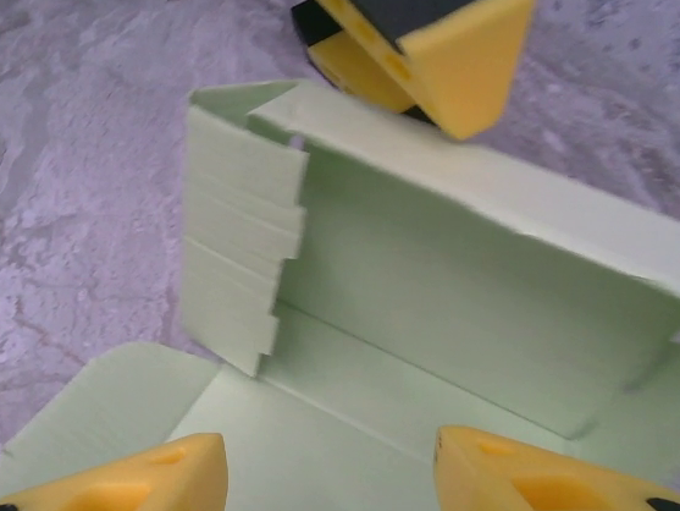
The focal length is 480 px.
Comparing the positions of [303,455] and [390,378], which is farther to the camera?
[390,378]

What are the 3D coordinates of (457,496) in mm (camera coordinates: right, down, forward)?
(20, 41, 80)

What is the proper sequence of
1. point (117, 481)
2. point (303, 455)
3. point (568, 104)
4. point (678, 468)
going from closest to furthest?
point (117, 481), point (678, 468), point (303, 455), point (568, 104)

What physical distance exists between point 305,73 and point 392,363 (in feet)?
0.894

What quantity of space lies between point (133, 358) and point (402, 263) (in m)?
0.111

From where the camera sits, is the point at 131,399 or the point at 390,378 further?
the point at 390,378

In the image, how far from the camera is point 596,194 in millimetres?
137

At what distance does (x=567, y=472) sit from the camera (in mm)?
71

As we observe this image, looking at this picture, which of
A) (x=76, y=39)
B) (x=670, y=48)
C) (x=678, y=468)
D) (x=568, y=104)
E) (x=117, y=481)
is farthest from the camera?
(x=670, y=48)

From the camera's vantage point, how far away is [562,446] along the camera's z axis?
0.628 feet

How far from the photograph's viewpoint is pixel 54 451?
0.506ft

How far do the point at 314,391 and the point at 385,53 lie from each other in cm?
12.6

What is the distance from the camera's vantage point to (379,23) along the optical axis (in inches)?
4.48

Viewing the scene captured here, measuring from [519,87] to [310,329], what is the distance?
0.354m

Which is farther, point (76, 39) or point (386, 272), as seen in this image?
point (76, 39)

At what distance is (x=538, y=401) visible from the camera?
0.188 metres

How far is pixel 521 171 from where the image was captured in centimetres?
13.9

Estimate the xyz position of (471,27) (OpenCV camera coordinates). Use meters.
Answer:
(0.031, -0.054, 0.115)

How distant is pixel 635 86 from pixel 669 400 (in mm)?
472

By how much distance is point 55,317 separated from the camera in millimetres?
191

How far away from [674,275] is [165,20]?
43.8cm

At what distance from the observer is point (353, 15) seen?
12.5 cm

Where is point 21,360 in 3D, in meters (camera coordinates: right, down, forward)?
(-0.122, 0.040, 0.175)
